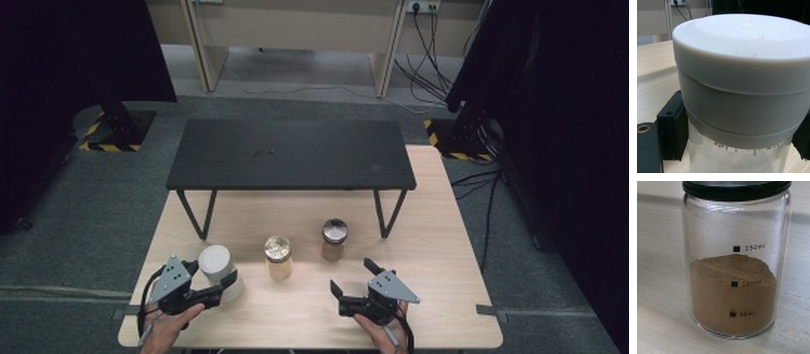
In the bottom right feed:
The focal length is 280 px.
What's the camera's distance to the surface at (739, 270)? Report lengths in inches. No need to be exact.
Answer:
6
How far is the surface at (719, 224) from me, looking through this camera? Report lengths in inches. No need to be exact.
Answer:
6
how far between the surface at (658, 226) and the surface at (719, 224)
Report lengths in inches. No need to be exact.
Answer:
8
Check if the surface at (779, 341) is closer to camera than the surface at (658, 226).
Answer:
yep
Between the surface at (762, 299) and the surface at (654, 251), which is nearer the lens?
Answer:
surface at (762, 299)
